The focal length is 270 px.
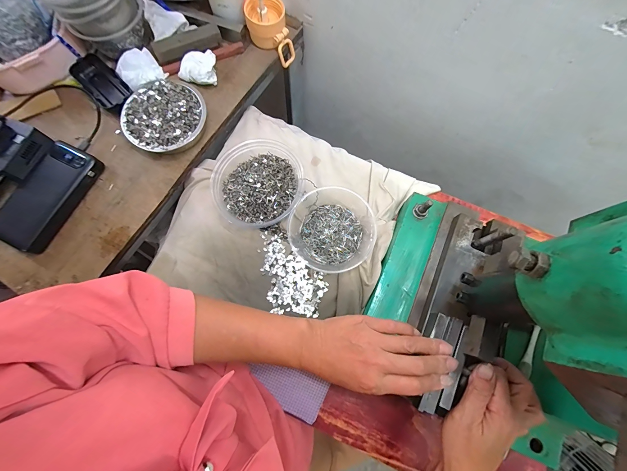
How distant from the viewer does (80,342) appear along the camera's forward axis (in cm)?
19.3

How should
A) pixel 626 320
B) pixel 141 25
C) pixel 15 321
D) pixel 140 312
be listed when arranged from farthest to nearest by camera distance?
1. pixel 141 25
2. pixel 140 312
3. pixel 15 321
4. pixel 626 320

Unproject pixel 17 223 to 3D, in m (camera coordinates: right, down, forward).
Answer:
(-0.403, -0.017, 0.369)

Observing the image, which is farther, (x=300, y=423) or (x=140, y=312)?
(x=300, y=423)

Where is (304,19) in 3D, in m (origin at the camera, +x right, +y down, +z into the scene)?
(-0.016, -0.384, 0.483)

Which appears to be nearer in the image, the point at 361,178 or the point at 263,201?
the point at 263,201

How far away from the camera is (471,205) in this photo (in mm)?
446

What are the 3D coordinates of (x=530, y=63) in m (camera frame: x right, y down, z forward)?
(0.288, -0.228, 0.359)

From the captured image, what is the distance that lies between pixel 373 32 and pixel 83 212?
526 mm

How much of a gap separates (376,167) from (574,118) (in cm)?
28.4

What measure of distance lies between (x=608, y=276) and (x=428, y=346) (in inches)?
6.72

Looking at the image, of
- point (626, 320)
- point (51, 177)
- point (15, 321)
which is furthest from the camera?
point (51, 177)

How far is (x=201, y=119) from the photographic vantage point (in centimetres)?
41.0

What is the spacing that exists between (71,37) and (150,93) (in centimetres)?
13.8

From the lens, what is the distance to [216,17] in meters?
0.452

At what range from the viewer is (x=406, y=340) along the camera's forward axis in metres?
0.272

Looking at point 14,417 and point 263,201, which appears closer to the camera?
point 14,417

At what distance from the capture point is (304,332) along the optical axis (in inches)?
11.69

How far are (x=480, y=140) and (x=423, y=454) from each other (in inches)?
20.27

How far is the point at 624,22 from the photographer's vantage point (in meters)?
0.287

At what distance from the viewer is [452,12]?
1.181 feet

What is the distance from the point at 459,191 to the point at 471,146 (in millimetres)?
136

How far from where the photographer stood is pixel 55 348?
182 mm
